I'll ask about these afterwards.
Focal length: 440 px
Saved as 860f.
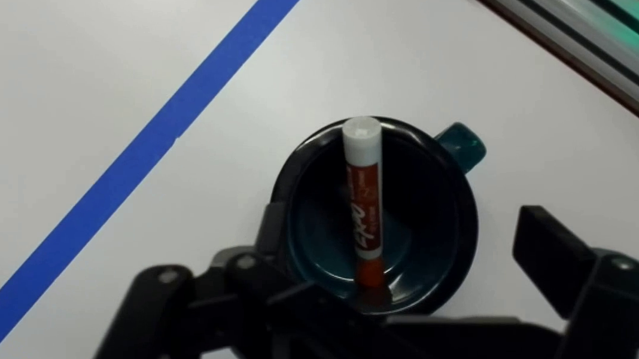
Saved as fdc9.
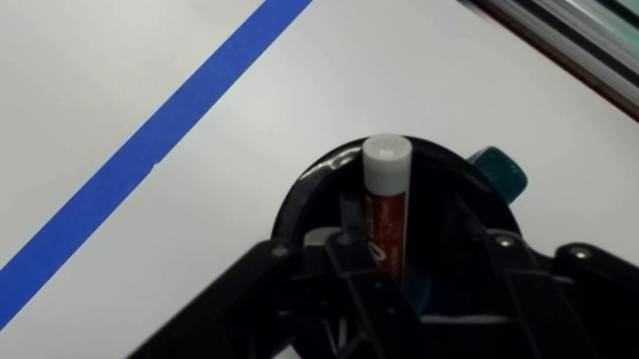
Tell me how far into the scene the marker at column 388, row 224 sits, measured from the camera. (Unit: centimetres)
18.1 centimetres.
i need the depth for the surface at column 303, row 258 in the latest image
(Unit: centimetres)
12.6 centimetres.
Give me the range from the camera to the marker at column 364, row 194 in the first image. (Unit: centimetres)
22.1 centimetres.
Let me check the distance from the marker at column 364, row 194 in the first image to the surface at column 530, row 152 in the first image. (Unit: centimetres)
16.5 centimetres.
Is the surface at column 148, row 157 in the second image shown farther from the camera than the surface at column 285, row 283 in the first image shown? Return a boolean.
True
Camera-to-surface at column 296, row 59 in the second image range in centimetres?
28.4 centimetres.
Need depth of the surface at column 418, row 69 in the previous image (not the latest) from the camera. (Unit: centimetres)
32.2 centimetres.
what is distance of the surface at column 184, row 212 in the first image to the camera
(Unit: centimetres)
30.0 centimetres.
